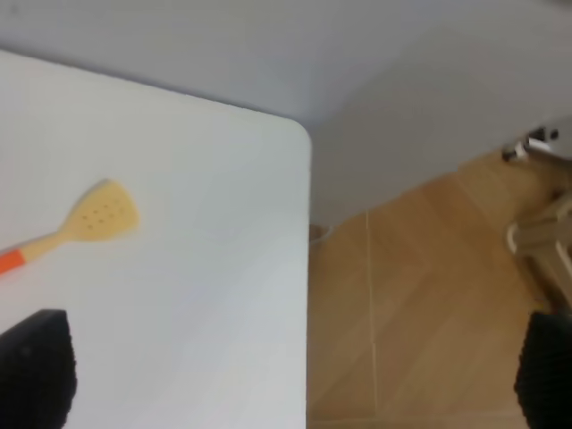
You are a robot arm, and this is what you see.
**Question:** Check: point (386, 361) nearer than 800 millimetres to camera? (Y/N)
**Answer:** N

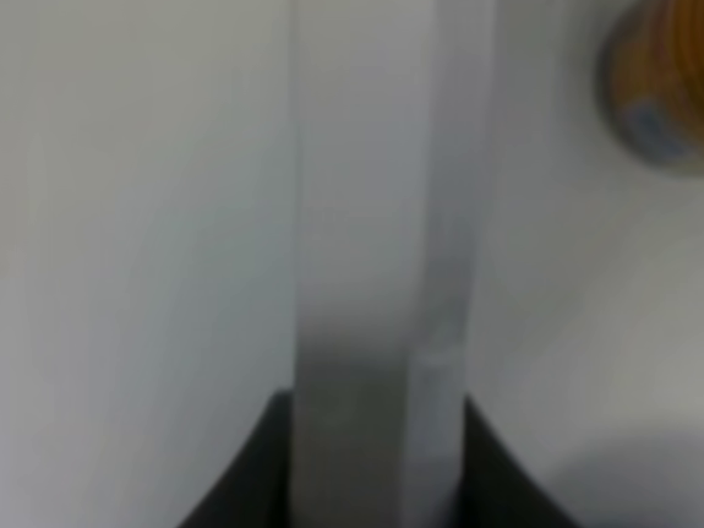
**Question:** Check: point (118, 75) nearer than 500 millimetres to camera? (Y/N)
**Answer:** Y

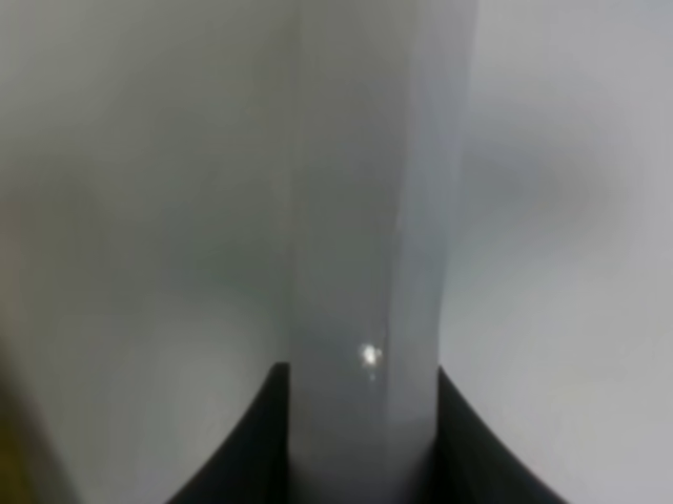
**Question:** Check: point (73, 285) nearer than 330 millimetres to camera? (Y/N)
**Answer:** Y

